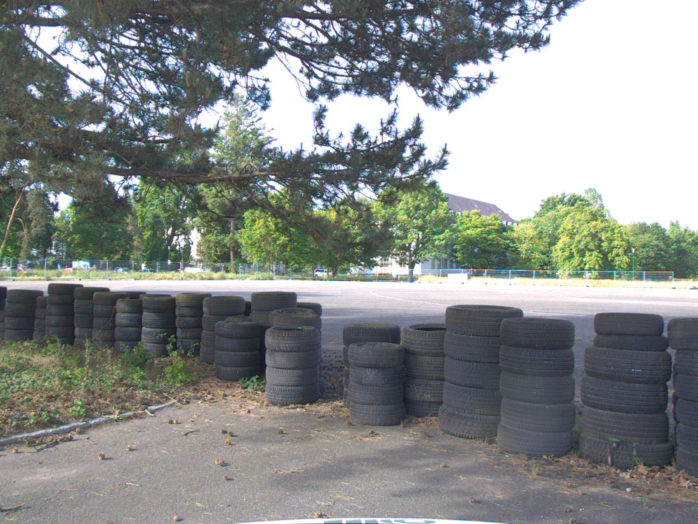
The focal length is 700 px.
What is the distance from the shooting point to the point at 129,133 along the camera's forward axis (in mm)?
11557

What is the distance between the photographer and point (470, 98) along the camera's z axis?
9280 millimetres

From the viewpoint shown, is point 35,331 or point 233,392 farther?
point 35,331

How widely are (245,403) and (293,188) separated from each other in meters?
3.10

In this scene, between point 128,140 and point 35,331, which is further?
point 35,331

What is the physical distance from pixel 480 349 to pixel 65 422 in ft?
12.9

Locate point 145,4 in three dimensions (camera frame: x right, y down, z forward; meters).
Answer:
(-0.89, -1.08, 3.08)

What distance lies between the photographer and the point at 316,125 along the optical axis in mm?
10638

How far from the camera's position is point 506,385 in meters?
6.17

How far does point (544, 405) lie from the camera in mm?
5897

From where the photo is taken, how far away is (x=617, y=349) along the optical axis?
5.72 meters

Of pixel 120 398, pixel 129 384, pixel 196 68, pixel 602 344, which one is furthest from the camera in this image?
pixel 129 384

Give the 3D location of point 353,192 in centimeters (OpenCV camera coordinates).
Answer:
(6, -90, 957)

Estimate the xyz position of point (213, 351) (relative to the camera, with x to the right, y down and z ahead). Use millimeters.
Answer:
(-2087, 1306, 10807)

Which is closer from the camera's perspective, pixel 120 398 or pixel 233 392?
pixel 120 398

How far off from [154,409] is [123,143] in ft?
17.1

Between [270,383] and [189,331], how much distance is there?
12.0 feet

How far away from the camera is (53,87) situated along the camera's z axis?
7.00 meters

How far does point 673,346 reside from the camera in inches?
221

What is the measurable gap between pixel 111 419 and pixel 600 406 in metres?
4.51

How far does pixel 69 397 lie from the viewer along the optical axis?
713 centimetres

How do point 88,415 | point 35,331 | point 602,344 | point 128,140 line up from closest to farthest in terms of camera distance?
point 602,344
point 88,415
point 128,140
point 35,331

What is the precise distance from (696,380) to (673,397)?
1.11ft
